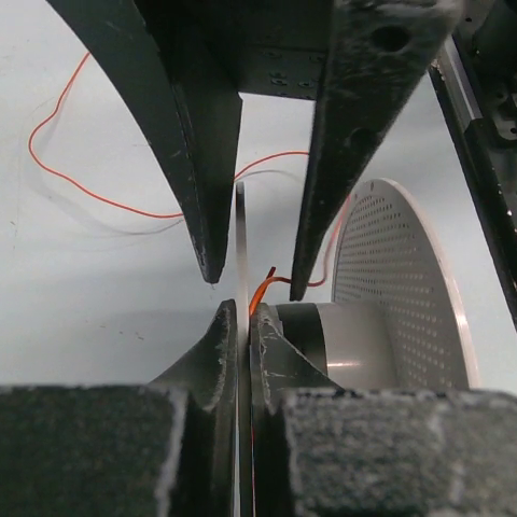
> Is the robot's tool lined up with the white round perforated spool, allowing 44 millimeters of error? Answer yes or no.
no
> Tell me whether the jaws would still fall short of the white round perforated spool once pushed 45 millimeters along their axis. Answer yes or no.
no
